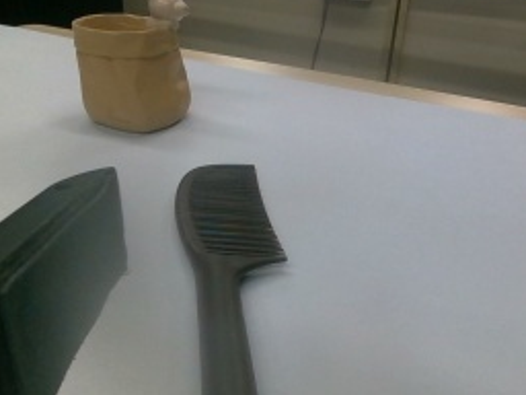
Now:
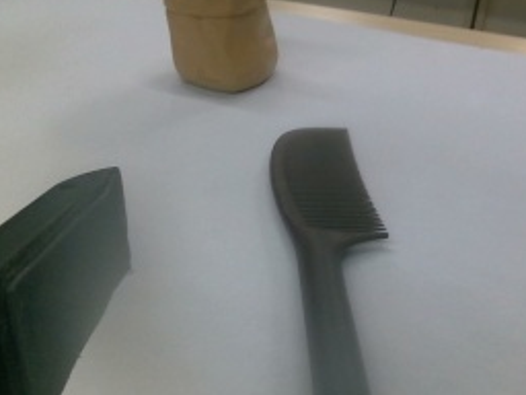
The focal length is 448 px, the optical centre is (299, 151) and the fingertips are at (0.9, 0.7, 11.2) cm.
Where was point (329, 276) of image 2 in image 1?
[227, 298]
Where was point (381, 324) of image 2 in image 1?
[275, 340]
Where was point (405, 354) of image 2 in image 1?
[298, 367]
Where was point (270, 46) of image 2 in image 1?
[182, 89]
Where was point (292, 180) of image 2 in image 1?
[196, 210]
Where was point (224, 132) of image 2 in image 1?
[132, 170]
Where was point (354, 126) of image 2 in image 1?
[261, 163]
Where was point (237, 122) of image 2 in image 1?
[145, 160]
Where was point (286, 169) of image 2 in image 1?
[191, 201]
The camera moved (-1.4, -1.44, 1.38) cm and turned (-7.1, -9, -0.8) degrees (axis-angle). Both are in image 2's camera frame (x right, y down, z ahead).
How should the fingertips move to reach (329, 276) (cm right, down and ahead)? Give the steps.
Same point in image 1: (227, 298)
Lens distortion: small
With the camera's turn undone = (227, 298) rotated by (7.1, 9, 0.8) degrees = (298, 237)
Shift in y = 237 − 276 = -39 px
Pixels from centre = 237 − 151 = 86 px
Depth = (focal length × move down − pixels from centre × move ahead) ÷ shift = (448 × (-1.44) − 86 × 1.38) ÷ (-39) = (-645.12 − 118.68) ÷ (-39) = -763.8 ÷ (-39) = 19.6 cm
Right of the camera = (x − centre x) × depth ÷ focal length = (329 − 299) × 19.6 ÷ 448 = 1.3 cm
Down from the camera = (y − centre y) × depth ÷ focal length = (276 − 151) × 19.6 ÷ 448 = 5.5 cm
From the fingertips = (right, down, depth) − fingertips = (1.3, 5.5, 19.6) − (0.9, 0.7, 11.2) = (0.4, 4.8, 8.4) cm
Would the fingertips close on that exact spot? no
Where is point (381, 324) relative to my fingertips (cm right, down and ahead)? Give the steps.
Same point in image 1: (275, 340)
Lens distortion: small
With the camera's turn undone = (275, 340) rotated by (7.1, 9, 0.8) degrees = (343, 278)
Shift in y = 278 − 324 = -46 px
Pixels from centre = 278 − 151 = 127 px
Depth = (focal length × move down − pixels from centre × move ahead) ÷ shift = (448 × (-1.44) − 127 × 1.38) ÷ (-46) = (-645.12 − 175.26) ÷ (-46) = -820.38 ÷ (-46) = 17.8 cm
Right of the camera = (x − centre x) × depth ÷ focal length = (381 − 299) × 17.8 ÷ 448 = 3.3 cm
Down from the camera = (y − centre y) × depth ÷ focal length = (324 − 151) × 17.8 ÷ 448 = 6.9 cm
From the fingertips = (right, down, depth) − fingertips = (3.3, 6.9, 17.8) − (0.9, 0.7, 11.2) = (2.4, 6.2, 6.6) cm
Would the fingertips close on that exact spot? no
